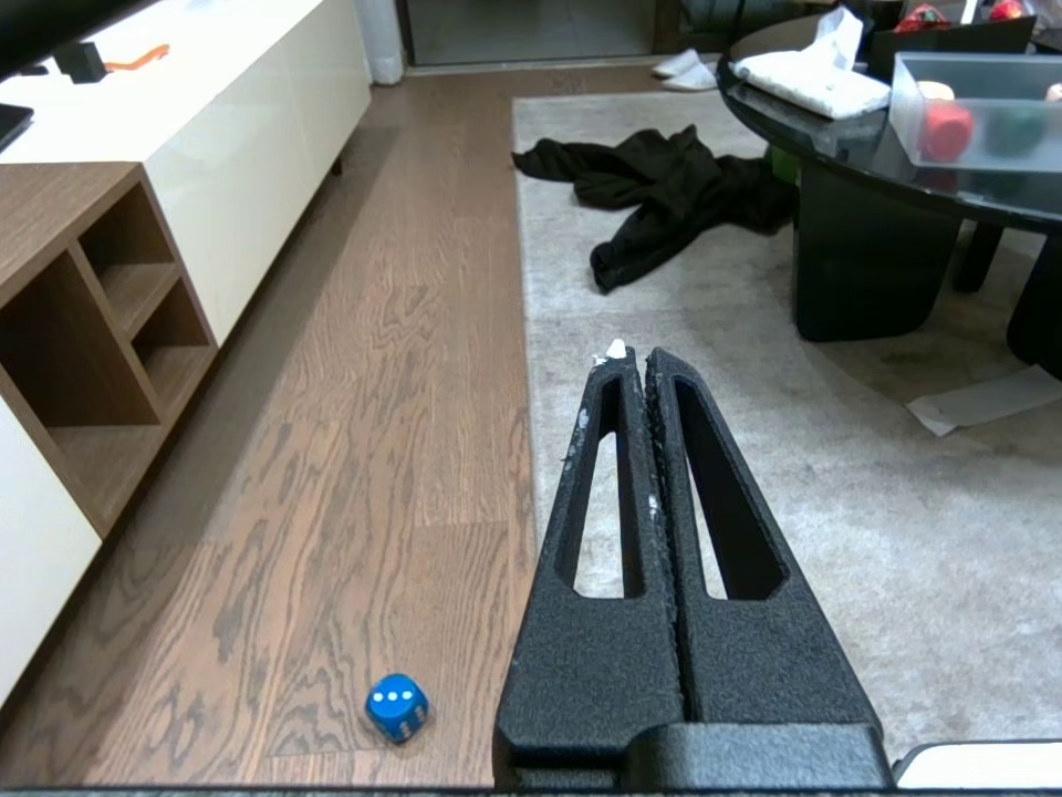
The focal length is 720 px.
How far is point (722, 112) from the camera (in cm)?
212.6
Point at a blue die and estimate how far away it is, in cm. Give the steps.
Location: (397, 706)
Edge pixels: (375, 684), (421, 730)
Apparent span = √((421 - 375)² + (730 - 684)²) = 65 px
Actual span ≈ 6.9 cm
Distance from the camera = focal length × actual span / apparent span = 720 × 6.9 / 65 = 76.4 cm
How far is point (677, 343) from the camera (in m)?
1.264
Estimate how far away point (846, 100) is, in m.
0.910
